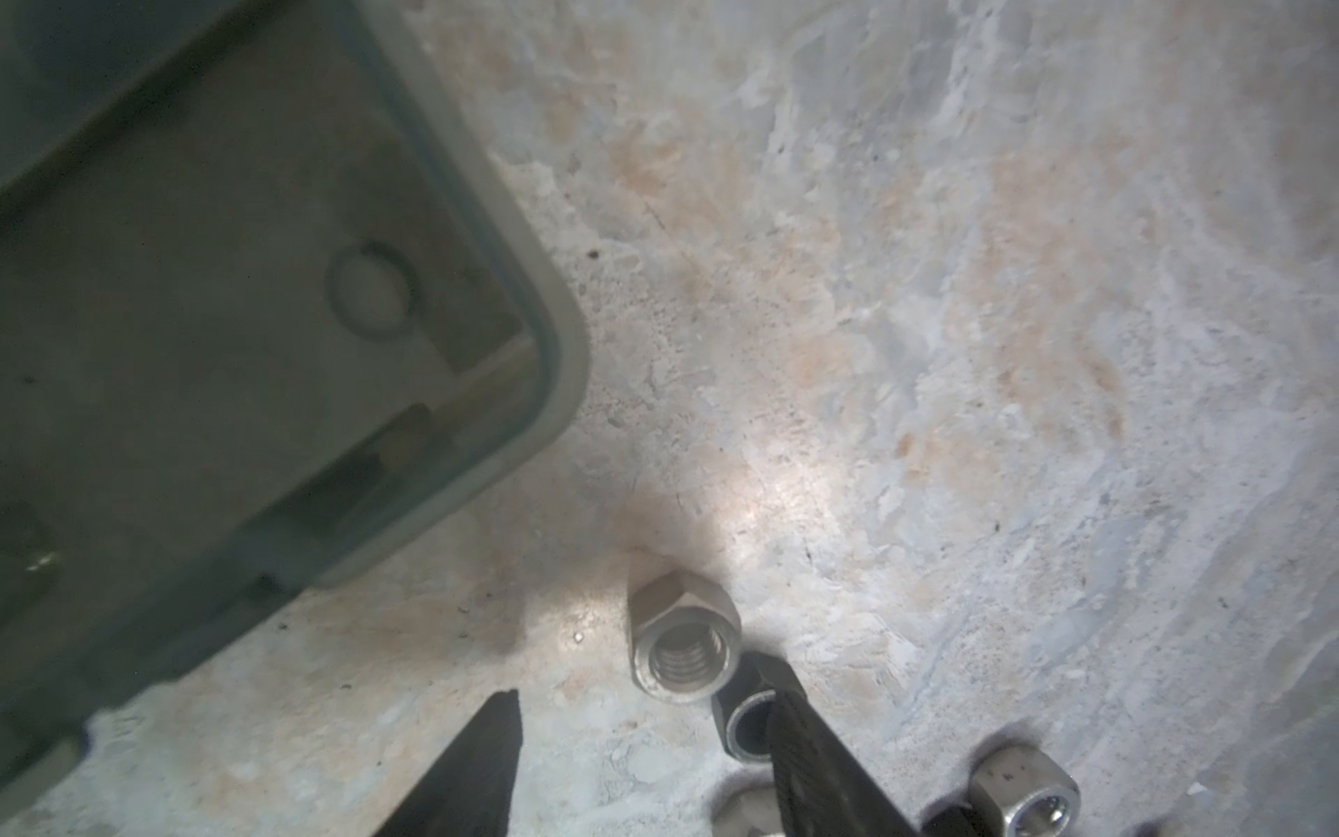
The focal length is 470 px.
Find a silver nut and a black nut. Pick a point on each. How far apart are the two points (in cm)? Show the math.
Silver nut: at (681, 612), depth ≈ 9.6 cm
Black nut: at (741, 704), depth ≈ 10.2 cm
Offset across the image ≈ 2.5 cm
Depth offset = 10.2 − 9.6 = 0.6 cm
Total distance = √(offset across the image² + depth offset²) = √(2.5² + 0.6²) = 2.6 cm
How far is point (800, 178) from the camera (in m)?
0.088
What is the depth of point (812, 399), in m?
0.101
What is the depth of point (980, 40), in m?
0.087
